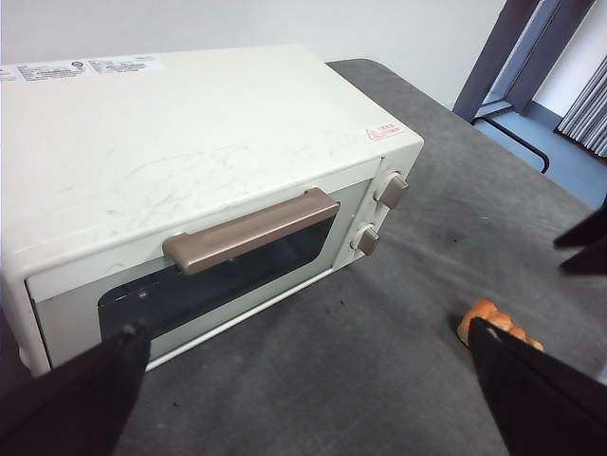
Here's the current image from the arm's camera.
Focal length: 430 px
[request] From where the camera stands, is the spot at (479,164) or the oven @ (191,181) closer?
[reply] oven @ (191,181)
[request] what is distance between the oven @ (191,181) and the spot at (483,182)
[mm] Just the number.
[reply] 670
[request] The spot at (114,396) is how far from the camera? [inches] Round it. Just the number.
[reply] 4
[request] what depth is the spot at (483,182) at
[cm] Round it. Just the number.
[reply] 82
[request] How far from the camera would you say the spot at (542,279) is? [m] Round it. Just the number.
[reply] 0.65
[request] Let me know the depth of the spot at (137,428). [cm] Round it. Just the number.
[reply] 37
